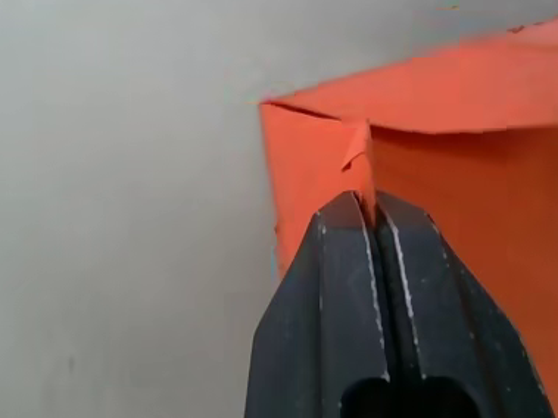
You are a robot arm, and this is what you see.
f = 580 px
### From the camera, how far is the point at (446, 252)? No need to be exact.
7 cm.

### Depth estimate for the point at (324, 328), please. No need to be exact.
6 cm.

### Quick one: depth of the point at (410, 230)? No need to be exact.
7 cm.

